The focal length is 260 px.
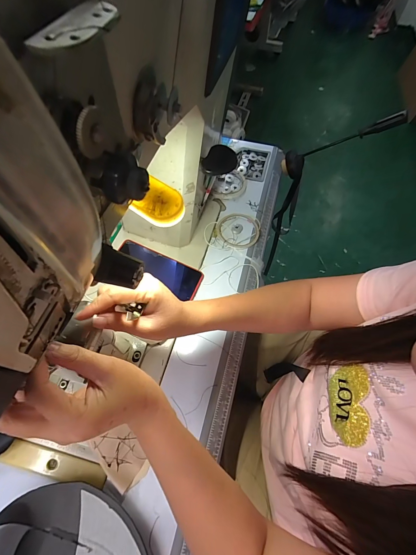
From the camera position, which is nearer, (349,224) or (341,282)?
(341,282)

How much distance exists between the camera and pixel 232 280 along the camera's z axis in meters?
0.509

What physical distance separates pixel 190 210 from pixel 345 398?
1.119ft

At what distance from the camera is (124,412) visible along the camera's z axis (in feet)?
0.690

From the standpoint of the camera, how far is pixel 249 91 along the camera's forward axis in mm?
2156

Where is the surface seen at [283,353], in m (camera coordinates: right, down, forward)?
(0.159, 0.160, 0.556)

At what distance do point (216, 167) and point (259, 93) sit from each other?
2.332 m

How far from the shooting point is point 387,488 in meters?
0.202

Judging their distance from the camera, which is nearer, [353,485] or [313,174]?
[353,485]

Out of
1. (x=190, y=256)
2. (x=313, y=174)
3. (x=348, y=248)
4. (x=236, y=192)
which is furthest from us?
(x=313, y=174)

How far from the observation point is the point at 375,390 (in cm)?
25.5

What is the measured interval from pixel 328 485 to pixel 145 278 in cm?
25.5

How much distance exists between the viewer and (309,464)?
28.0 centimetres

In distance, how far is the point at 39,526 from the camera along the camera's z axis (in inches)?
12.84

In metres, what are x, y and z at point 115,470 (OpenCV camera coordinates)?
(-0.122, 0.257, 0.350)

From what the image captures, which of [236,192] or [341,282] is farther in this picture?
[236,192]

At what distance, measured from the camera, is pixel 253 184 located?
0.634m

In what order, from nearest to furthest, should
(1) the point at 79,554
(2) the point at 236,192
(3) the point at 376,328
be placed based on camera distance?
(3) the point at 376,328 < (1) the point at 79,554 < (2) the point at 236,192

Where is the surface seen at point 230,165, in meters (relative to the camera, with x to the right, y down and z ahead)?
(0.031, -0.154, 0.363)

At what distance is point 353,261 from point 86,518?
1.489 meters

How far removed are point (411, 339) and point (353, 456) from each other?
0.386 ft

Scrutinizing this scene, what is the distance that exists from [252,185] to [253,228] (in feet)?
0.447

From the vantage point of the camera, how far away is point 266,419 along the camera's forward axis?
0.480 m
